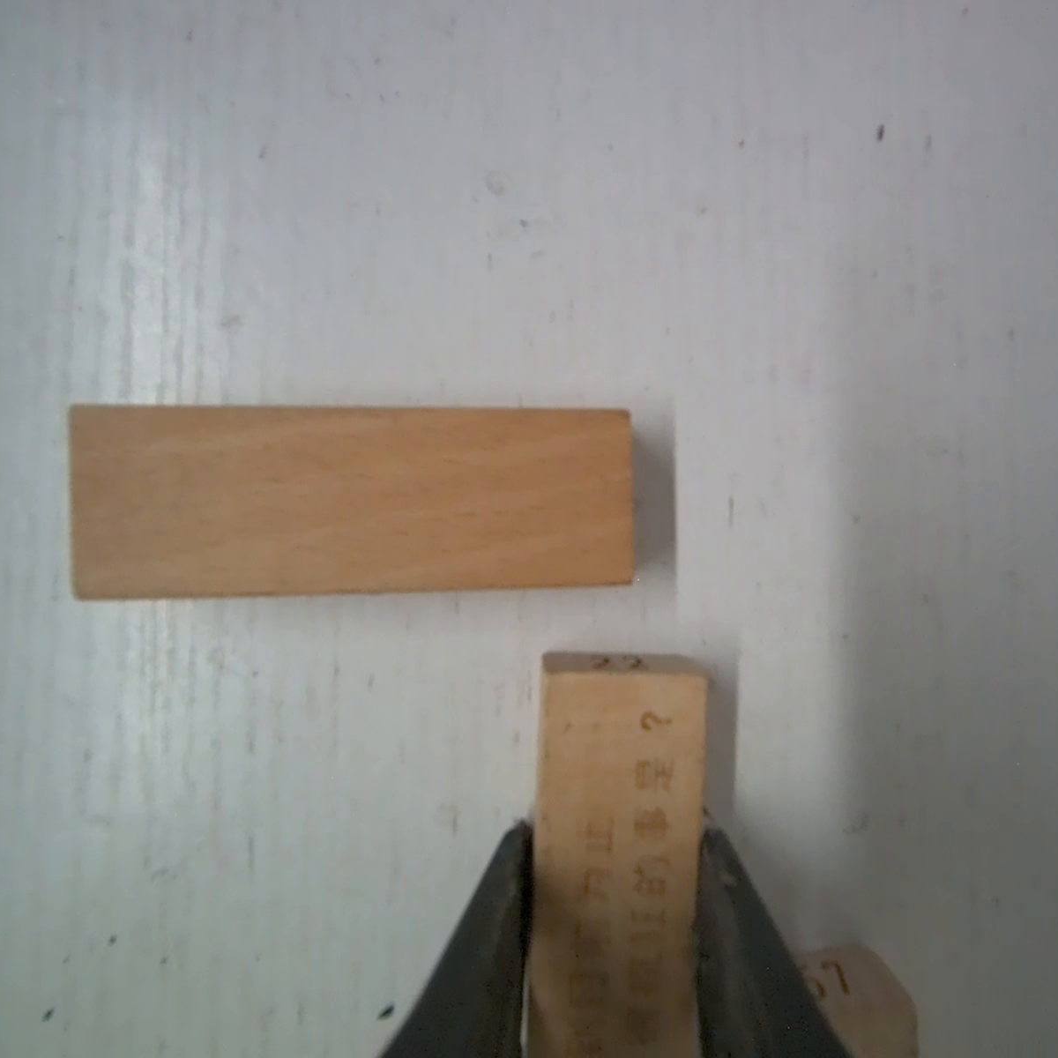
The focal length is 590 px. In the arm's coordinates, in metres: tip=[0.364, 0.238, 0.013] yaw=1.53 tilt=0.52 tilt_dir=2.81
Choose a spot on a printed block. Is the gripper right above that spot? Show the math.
Printed block: at (619, 760)
Spot straight below the gripper: (604, 866)
Offset right in the image ≈ 0.000 m
Offset up in the image ≈ 0.019 m
Image right, in the arm's axes = (cos(yaw), sin(yaw)) = (cos(1.53), sin(1.53)) = (0.041, 0.999)
Image up, in the arm's axes = (-sin(yaw), cos(yaw)) = (-0.999, 0.041)
Move = offset right * image right + offset up * image up = 0.000 * (0.041, 0.999) + 0.019 * (-0.999, 0.041) = (-0.019, 0.001) m
Target = tip + move = (0.364, 0.238) + (-0.019, 0.001) = (0.345, 0.239) m
Distance to move = sqrt((-0.019)^2 + 0.001^2) = 0.019 m
Lined up (within 0.02 m)? 0.019 < 0.02, so yes
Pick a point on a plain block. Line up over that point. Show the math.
Plain block: at (350, 500)
Spot straight below the gripper: (604, 866)
Offset right in the image ≈ -0.037 m
Offset up in the image ≈ 0.054 m
Image right, in the arm's axes = (cos(yaw), sin(yaw)) = (cos(1.53), sin(1.53)) = (0.041, 0.999)
Image up, in the arm's axes = (-sin(yaw), cos(yaw)) = (-0.999, 0.041)
Move = offset right * image right + offset up * image up = -0.037 * (0.041, 0.999) + 0.054 * (-0.999, 0.041) = (-0.055, -0.035) m
Target = tip + move = (0.364, 0.238) + (-0.055, -0.035) = (0.309, 0.203) m
Distance to move = sqrt((-0.055)^2 + (-0.035)^2) = 0.065 m
Lined up to begin with (within 0.02 m)? 0.065 >= 0.02, so no
